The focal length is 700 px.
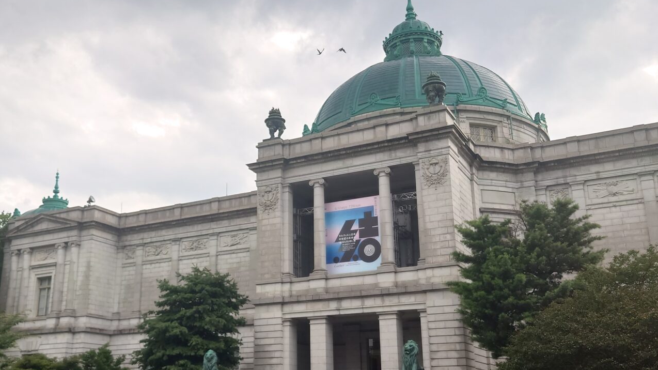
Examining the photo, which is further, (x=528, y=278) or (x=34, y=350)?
(x=34, y=350)

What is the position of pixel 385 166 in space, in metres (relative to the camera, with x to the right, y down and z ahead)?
(2.91, -0.98, 36.94)

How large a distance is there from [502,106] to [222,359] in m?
29.8

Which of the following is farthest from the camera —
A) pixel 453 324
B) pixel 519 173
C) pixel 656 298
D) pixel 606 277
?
pixel 519 173

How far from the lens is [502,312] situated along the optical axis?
27.6m

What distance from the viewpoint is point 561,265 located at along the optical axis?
28.6 m

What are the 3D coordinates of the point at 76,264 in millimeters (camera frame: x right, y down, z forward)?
(-17390, 5452, 46868)

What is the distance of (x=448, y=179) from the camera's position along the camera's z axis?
34912 millimetres

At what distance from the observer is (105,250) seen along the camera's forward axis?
48340mm

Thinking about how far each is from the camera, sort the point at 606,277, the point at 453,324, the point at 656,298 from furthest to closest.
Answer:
the point at 453,324
the point at 606,277
the point at 656,298

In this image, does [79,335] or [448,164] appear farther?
[79,335]

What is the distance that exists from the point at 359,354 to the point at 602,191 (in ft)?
52.4

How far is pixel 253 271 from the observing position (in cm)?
4480

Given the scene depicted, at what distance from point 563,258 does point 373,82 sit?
28623 millimetres

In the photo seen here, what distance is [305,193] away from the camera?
4066 cm

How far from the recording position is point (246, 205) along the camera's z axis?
46.2 meters

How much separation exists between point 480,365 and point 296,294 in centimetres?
967

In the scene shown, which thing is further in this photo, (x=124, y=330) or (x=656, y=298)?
(x=124, y=330)

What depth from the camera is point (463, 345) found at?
32409 millimetres

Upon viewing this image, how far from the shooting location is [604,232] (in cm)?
3814

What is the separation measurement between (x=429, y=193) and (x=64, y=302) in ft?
85.9

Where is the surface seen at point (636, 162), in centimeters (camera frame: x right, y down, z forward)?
(1619, -120, 3819)

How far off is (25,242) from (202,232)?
13238 millimetres
